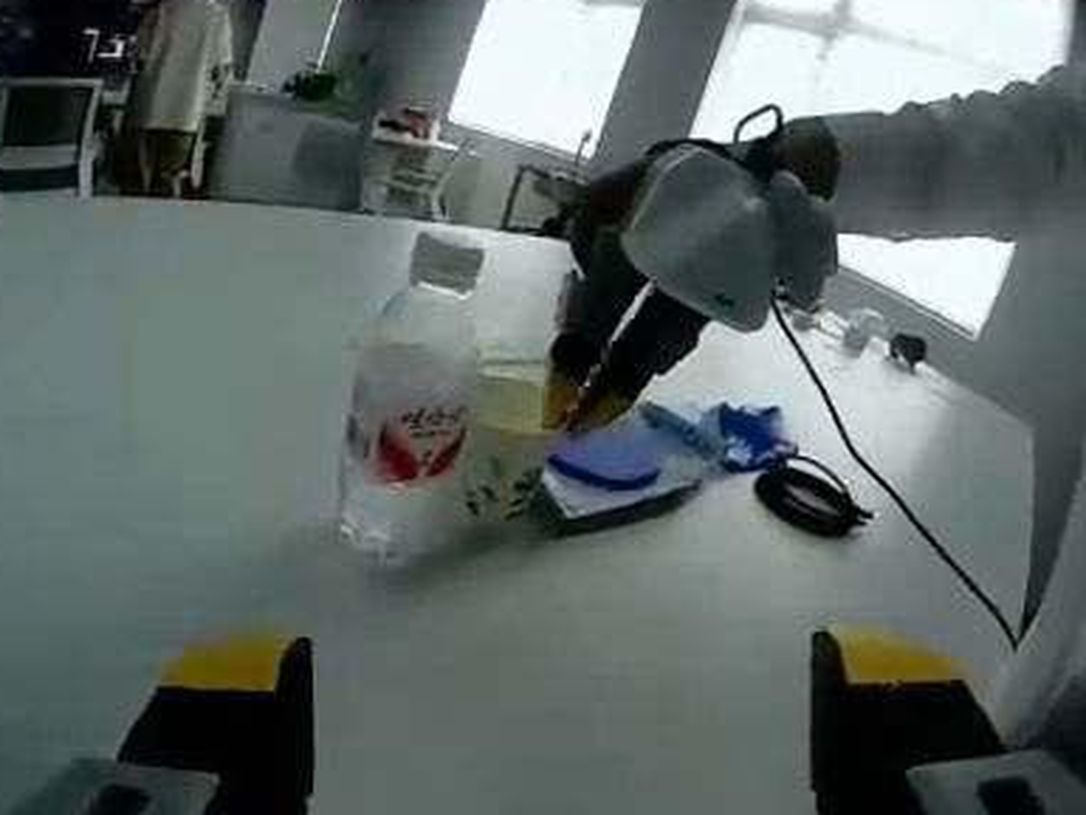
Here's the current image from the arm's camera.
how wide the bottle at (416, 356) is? About 5.8 centimeters, judging by the image.
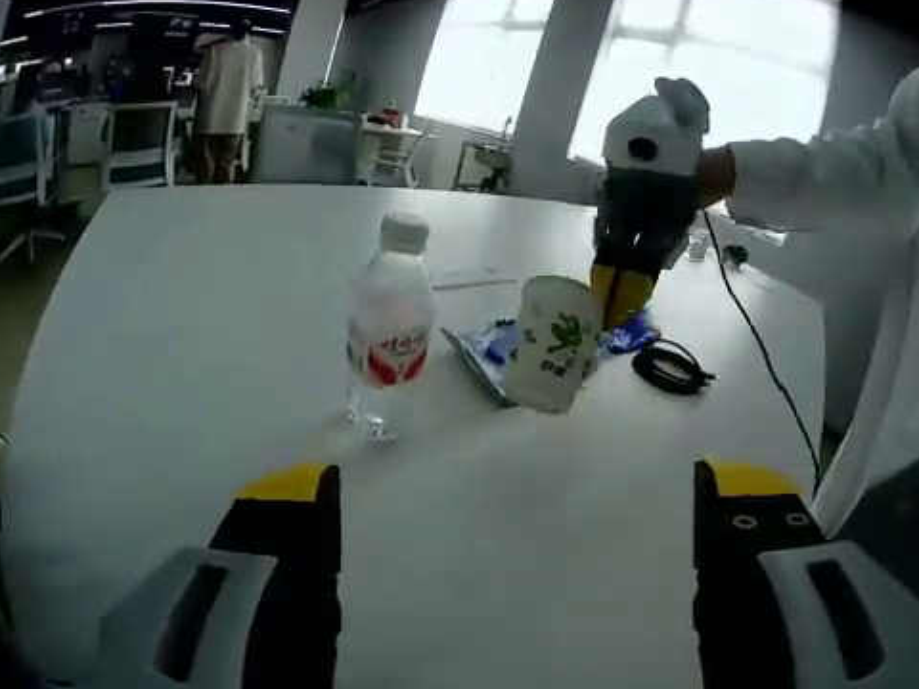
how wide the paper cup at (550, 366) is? About 5.2 centimeters, judging by the image.
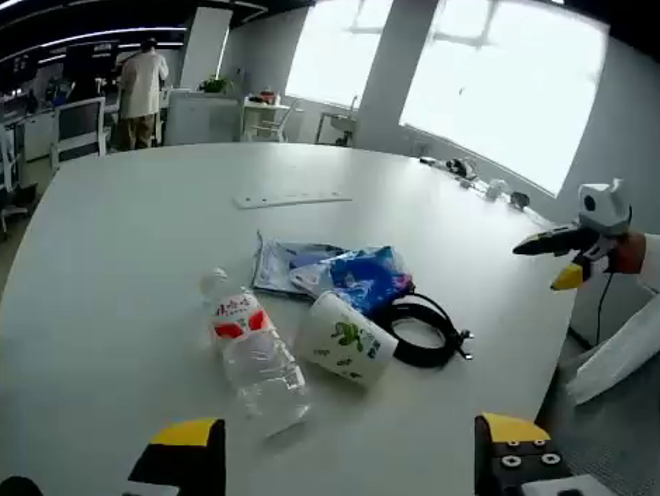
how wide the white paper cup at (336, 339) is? About 8.0 centimeters, judging by the image.
